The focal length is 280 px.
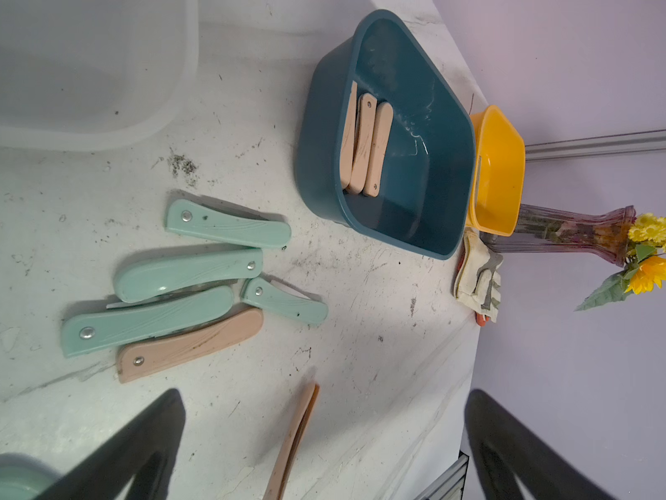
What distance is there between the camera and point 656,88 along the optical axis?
470 mm

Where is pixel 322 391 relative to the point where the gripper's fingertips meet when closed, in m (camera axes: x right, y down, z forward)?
(-0.010, 0.096, 0.214)

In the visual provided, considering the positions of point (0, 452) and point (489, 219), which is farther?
point (489, 219)

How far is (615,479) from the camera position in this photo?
0.56 metres

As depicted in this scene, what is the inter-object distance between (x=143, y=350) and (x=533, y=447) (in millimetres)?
200

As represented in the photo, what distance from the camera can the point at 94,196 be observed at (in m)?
0.16

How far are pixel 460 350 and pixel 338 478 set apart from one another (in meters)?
0.37

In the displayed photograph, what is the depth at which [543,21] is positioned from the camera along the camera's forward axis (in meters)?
0.39

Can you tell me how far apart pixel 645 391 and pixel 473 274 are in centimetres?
37.9

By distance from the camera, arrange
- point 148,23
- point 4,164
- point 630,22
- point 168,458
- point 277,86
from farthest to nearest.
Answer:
point 630,22 → point 277,86 → point 148,23 → point 4,164 → point 168,458

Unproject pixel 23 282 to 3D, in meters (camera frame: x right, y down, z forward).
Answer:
(-0.159, 0.015, 0.140)

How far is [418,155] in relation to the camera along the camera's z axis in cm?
38.3

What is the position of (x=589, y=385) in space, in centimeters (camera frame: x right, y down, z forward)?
(53.7, 26.5, 60.0)

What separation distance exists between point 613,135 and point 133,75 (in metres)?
0.85

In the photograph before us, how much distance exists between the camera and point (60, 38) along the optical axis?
0.457 ft

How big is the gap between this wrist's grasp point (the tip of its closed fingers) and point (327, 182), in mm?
145

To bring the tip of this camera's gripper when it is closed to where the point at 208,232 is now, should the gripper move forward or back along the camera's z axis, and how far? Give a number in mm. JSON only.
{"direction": "forward", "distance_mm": 99}

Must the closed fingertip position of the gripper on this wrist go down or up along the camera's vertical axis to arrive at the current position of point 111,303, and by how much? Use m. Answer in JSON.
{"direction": "up", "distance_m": 0.019}

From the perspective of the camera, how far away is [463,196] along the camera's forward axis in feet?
1.20

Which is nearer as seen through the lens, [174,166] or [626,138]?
[174,166]

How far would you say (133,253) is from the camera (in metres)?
0.17

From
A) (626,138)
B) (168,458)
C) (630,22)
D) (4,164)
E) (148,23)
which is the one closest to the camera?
(168,458)

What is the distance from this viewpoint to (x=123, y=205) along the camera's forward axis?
6.54 inches

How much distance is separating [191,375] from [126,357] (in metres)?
0.05

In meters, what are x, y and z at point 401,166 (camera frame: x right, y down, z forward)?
(0.088, -0.101, 0.361)

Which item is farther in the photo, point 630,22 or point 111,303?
point 630,22

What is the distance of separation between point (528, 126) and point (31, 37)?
783 mm
